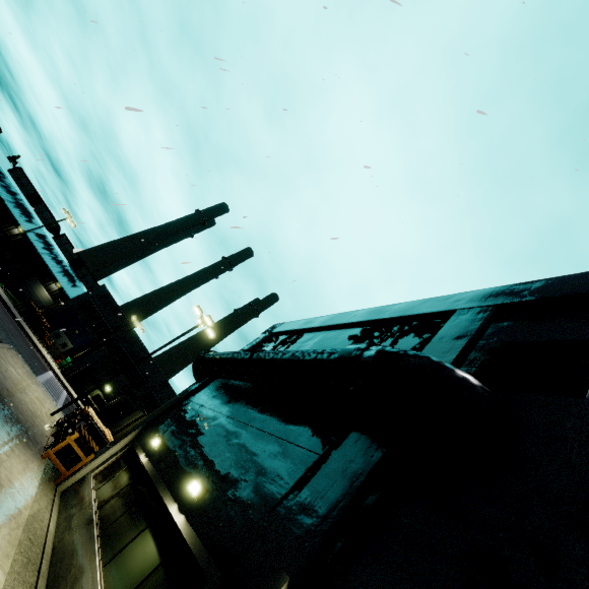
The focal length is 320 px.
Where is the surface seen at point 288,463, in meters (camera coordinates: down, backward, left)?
(3.33, -6.29, 0.09)

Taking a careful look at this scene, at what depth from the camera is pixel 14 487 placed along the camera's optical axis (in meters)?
8.01

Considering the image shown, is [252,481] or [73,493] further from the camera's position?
[73,493]

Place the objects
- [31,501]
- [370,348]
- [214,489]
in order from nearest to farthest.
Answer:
1. [370,348]
2. [214,489]
3. [31,501]

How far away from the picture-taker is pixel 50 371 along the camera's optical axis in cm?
3273

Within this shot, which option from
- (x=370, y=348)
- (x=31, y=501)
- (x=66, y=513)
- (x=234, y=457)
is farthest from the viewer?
(x=66, y=513)

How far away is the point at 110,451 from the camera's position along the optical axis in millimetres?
12185

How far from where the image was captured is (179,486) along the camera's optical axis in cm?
758

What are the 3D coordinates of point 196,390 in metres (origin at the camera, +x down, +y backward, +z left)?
(4.13, -13.86, 4.15)

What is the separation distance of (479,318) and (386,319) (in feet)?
10.5

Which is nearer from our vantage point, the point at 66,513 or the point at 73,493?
the point at 66,513

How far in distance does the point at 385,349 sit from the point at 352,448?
70.0 inches

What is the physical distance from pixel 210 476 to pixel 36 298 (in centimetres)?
5680

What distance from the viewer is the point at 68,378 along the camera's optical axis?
37893 millimetres

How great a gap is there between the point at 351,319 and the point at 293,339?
10.6 feet

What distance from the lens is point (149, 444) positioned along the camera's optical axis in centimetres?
1120

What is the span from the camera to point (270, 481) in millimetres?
6064

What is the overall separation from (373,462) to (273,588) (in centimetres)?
205

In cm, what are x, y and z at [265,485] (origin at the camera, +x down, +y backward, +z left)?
(361, -603, 53)

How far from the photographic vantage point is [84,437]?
46.6 ft

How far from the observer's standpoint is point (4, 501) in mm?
7145

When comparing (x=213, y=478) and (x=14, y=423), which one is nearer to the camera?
(x=213, y=478)

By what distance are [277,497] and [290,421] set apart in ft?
7.26
